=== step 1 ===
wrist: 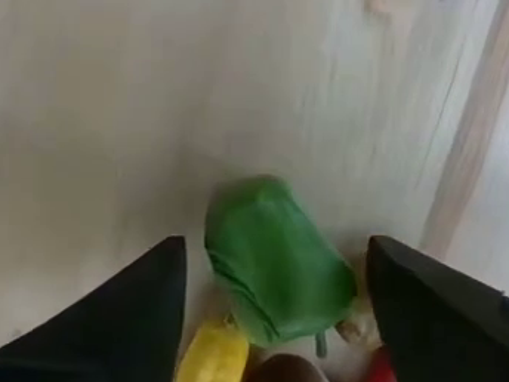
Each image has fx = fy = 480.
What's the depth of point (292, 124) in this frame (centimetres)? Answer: 11.8 centimeters
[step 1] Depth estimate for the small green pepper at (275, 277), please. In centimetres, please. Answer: 10.1 centimeters
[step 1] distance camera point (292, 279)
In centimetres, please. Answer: 10.1 centimeters
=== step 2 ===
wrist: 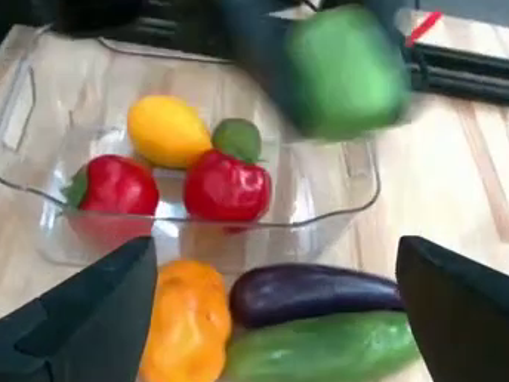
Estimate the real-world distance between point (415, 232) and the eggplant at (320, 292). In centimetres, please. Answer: 14.1 centimeters
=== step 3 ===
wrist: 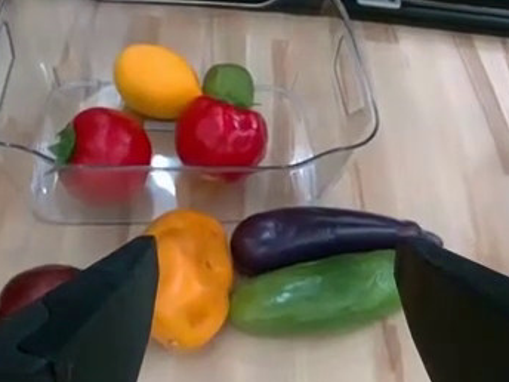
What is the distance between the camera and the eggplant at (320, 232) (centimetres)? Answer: 34.4 centimeters
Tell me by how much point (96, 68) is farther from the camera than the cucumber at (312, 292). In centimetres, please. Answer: 12.8 centimeters
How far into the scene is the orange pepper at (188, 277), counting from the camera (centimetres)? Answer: 28.4 centimeters
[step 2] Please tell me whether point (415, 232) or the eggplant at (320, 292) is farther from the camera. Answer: Point (415, 232)
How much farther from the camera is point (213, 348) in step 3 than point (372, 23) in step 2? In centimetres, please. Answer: 18.3 centimeters
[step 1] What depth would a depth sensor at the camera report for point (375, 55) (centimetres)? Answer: 11.9 centimeters
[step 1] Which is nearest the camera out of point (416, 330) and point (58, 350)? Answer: Point (58, 350)
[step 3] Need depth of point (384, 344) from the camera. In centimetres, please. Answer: 34.1 centimeters
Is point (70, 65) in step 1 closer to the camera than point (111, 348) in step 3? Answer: Nope
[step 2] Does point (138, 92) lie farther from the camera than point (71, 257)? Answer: Yep
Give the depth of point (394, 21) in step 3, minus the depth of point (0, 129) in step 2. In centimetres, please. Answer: 23.7 centimeters
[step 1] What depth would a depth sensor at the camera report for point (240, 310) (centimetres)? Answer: 10.4 centimeters
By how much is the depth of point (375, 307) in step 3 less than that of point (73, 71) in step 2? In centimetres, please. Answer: 16.4 centimeters
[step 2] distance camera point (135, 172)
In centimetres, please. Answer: 34.7 centimeters
